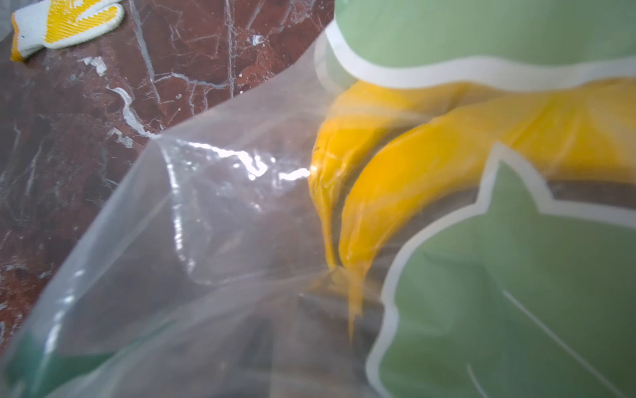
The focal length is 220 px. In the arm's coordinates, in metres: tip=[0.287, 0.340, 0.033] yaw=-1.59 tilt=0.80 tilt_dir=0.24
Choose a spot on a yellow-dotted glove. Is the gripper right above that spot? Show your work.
Yellow-dotted glove: pixel (54, 24)
Going straight down, the gripper lands at: (324, 318)
Offset right in the picture ~ -0.321 m
Offset up in the picture ~ 0.284 m
Picture right, in the arm's axes = (cos(yaw), sin(yaw)) = (cos(-1.59), sin(-1.59)) = (-0.019, -1.000)
Picture up, in the arm's axes = (-sin(yaw), cos(yaw)) = (1.000, -0.019)
Move = offset right * picture right + offset up * picture up = -0.321 * (-0.019, -1.000) + 0.284 * (1.000, -0.019) = (0.290, 0.316) m
Goal = tip + move = (0.287, 0.340) + (0.290, 0.316) = (0.577, 0.656) m
Length of the move = sqrt(0.290**2 + 0.316**2) = 0.429 m
Lined up (within 0.02 m)? 0.429 >= 0.02, so no
